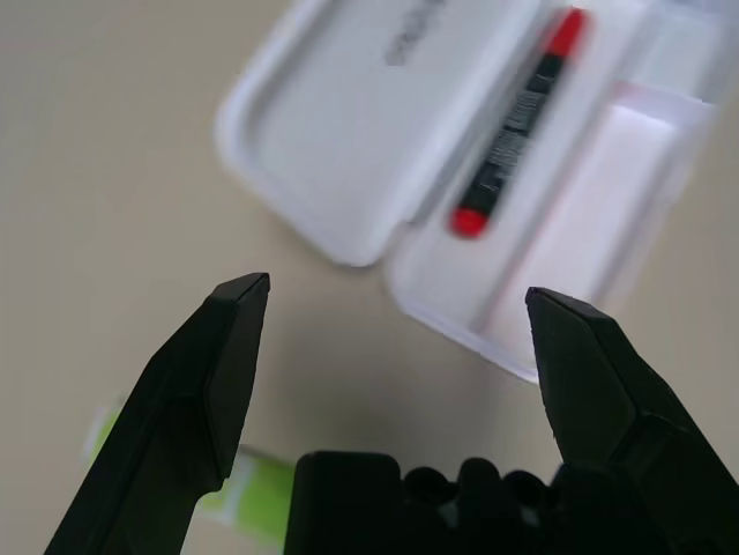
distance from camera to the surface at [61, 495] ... 201 millimetres
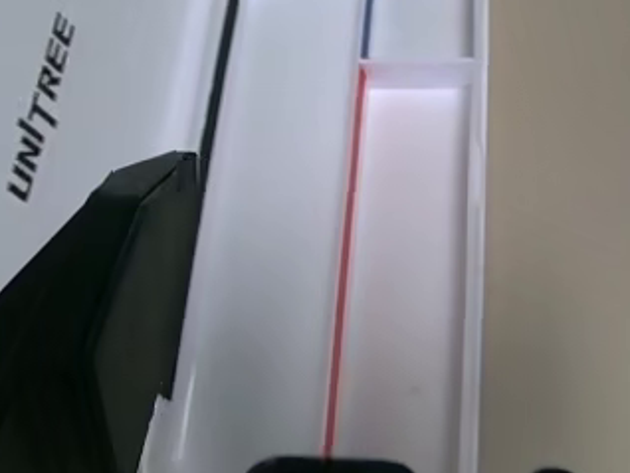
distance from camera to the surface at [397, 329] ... 221 millimetres
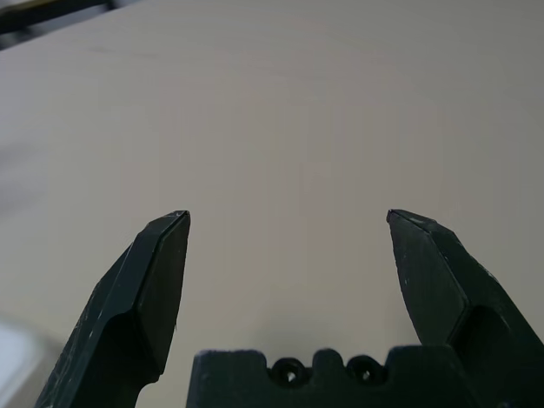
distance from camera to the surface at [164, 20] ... 752 millimetres
